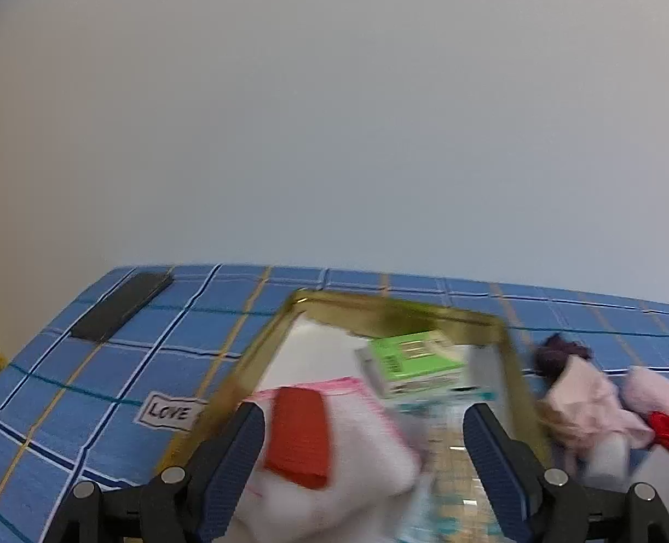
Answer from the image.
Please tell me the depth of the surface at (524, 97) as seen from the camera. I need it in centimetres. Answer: The depth of the surface at (524, 97) is 34.3 centimetres.
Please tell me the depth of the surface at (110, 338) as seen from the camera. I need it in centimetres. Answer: The depth of the surface at (110, 338) is 31.7 centimetres.
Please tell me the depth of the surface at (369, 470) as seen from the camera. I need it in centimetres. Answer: The depth of the surface at (369, 470) is 16.0 centimetres.
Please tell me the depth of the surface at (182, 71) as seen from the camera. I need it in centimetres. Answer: The depth of the surface at (182, 71) is 36.6 centimetres.
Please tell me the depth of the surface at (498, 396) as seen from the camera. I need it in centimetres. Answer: The depth of the surface at (498, 396) is 22.5 centimetres.
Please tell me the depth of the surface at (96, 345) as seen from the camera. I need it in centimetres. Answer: The depth of the surface at (96, 345) is 30.2 centimetres.
